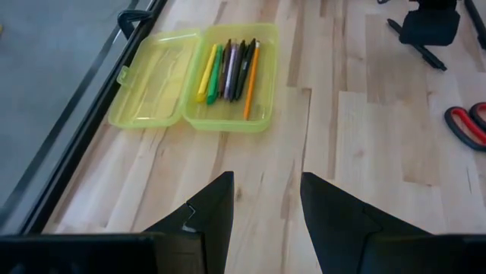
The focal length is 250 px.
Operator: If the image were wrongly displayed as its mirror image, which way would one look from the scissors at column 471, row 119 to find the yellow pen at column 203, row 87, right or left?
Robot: right
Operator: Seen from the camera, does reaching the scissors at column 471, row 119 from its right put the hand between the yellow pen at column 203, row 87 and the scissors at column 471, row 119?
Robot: no
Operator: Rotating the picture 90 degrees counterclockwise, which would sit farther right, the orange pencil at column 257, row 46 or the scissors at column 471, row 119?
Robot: the scissors
